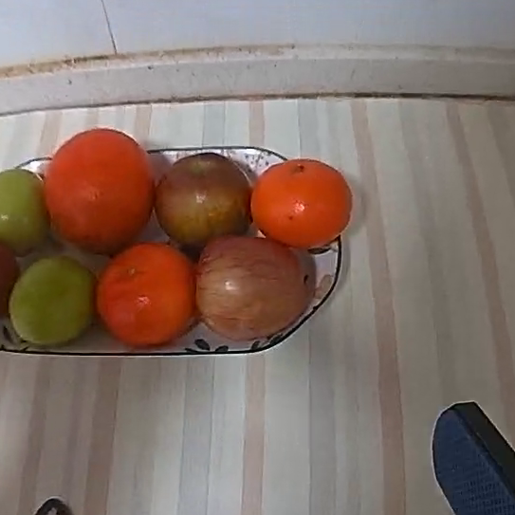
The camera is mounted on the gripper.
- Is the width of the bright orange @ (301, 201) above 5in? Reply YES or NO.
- NO
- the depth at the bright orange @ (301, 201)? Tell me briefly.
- Somewhere near 13.6in.
